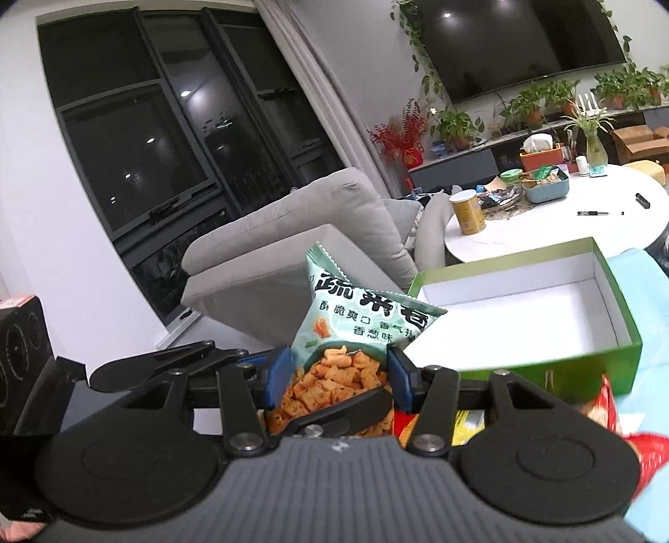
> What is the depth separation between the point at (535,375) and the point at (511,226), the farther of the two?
551 millimeters.
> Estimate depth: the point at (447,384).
84 millimeters.
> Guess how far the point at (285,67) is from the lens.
2017 millimeters.
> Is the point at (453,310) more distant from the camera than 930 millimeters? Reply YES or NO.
NO.
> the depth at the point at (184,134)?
1267 millimeters.
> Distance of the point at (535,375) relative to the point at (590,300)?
184 millimeters.
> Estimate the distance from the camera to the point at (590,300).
301 millimeters.
